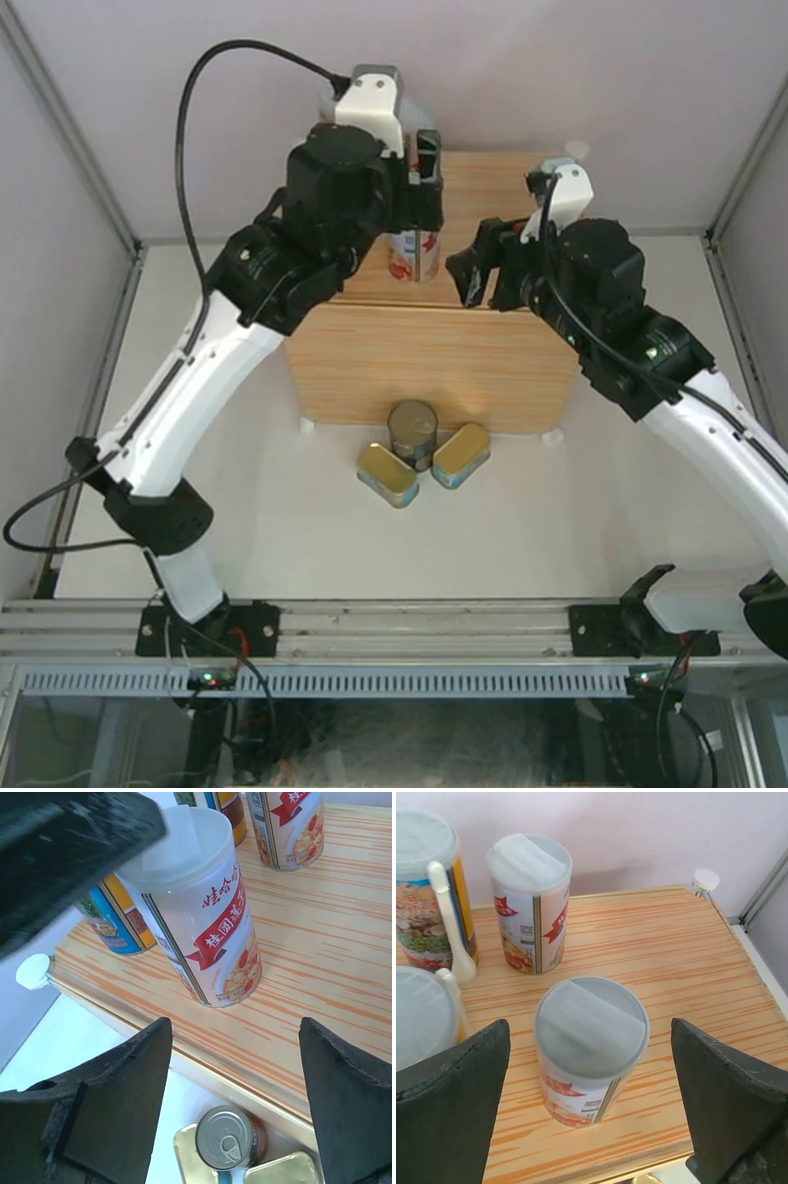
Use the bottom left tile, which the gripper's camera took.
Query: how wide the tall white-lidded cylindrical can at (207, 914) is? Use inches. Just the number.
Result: 2.4
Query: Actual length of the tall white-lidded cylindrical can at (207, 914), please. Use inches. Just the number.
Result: 5.2
